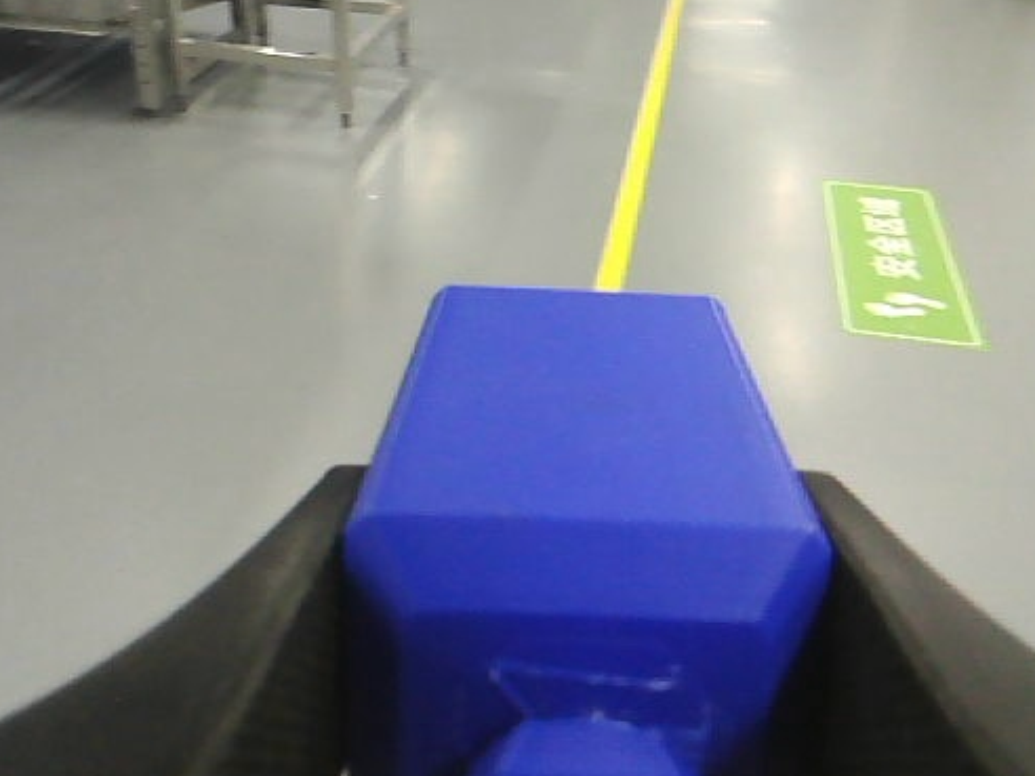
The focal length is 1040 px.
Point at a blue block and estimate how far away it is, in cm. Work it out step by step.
Pixel: (583, 539)
Opposite edges: (346, 556), (829, 553)
Size in the image = √((829 − 346)² + (556 − 553)²) = 483 px
Actual size ≈ 4.6 cm
Distance from the camera = focal length × actual size ÷ size in the image = 1040 × 4.6 ÷ 483 = 9.9 cm
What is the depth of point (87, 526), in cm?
150.3
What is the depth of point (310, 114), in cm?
293.4
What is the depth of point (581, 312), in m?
0.17
